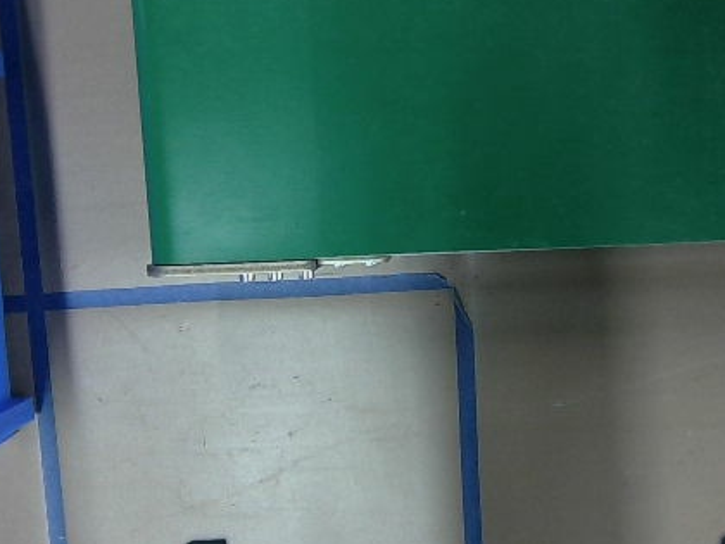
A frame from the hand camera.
In this photo, of the belt seen at (553, 76) and pixel (484, 465), the one closer to the camera is the belt seen at (553, 76).
From where the picture was taken, pixel (530, 427) is about four hundred forty-nine millimetres away.
The z-distance from the camera to pixel (708, 513) is four hundred forty-six millimetres.
